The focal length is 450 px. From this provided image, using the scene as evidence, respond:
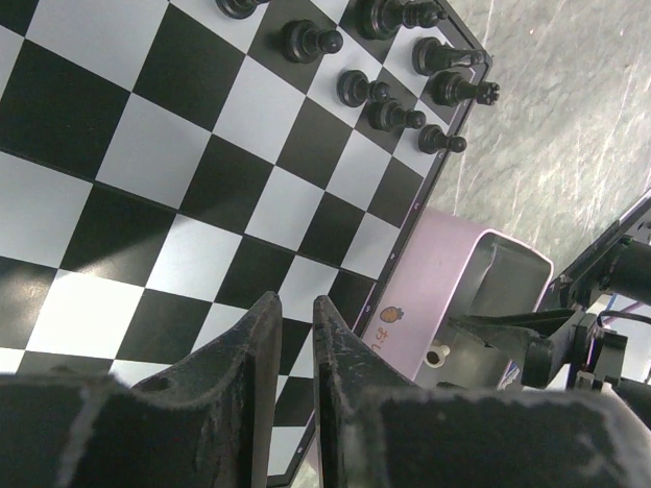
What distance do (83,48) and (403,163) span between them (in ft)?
0.511

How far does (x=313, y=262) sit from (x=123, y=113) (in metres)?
0.110

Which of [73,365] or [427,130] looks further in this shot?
[427,130]

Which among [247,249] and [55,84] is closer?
[55,84]

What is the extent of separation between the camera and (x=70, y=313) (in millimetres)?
157

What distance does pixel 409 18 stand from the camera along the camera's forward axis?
0.185m

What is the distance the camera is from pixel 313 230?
0.707 feet

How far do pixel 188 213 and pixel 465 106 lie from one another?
0.555ft

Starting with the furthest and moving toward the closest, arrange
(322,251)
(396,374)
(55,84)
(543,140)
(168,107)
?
1. (543,140)
2. (322,251)
3. (168,107)
4. (55,84)
5. (396,374)

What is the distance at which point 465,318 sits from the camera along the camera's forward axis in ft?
0.998

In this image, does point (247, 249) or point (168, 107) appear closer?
point (168, 107)

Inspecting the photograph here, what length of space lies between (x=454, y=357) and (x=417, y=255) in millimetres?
130

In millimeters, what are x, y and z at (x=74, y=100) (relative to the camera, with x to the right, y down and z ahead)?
(-78, -44, 137)

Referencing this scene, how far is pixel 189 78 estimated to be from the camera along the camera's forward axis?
0.156 metres

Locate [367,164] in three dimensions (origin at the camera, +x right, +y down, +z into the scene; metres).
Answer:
(0.021, -0.039, 0.223)

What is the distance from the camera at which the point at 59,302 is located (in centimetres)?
15.4

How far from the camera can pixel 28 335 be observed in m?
0.151

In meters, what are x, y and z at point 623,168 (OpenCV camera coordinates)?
(0.308, -0.078, 0.470)

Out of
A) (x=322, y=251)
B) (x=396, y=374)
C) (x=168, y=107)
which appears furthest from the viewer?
(x=322, y=251)

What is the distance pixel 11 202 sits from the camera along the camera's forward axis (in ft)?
0.444

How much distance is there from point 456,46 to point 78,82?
0.596 ft

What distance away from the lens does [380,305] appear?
279 mm

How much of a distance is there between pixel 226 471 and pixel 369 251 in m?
0.189
